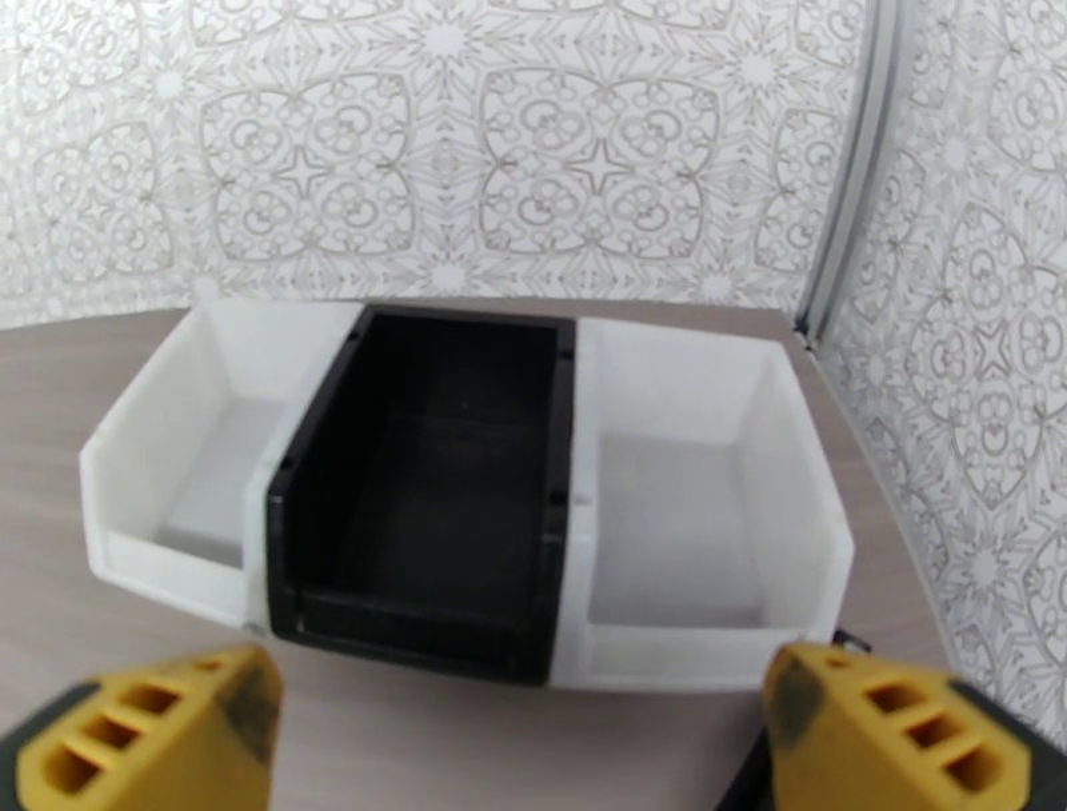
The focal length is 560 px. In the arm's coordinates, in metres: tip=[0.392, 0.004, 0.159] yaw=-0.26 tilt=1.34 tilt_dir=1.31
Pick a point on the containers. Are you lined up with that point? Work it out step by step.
Containers: pixel (440, 400)
Where the gripper would land if lowered straight down: (532, 800)
Offset right in the picture: about -0.055 m
Offset up in the picture: about 0.221 m
Picture right, in the arm's axes = (cos(yaw), sin(yaw)) = (cos(-0.26), sin(-0.26)) = (0.966, -0.257)
Picture up, in the arm's axes = (-sin(yaw), cos(yaw)) = (0.257, 0.966)
Move = offset right * picture right + offset up * picture up = -0.055 * (0.966, -0.257) + 0.221 * (0.257, 0.966) = (0.004, 0.228) m
Goal = tip + move = (0.392, 0.004) + (0.004, 0.228) = (0.396, 0.232) m
Distance to move = sqrt(0.004^2 + 0.228^2) = 0.228 m
Lined up (within 0.02 m)? 0.228 >= 0.02, so no
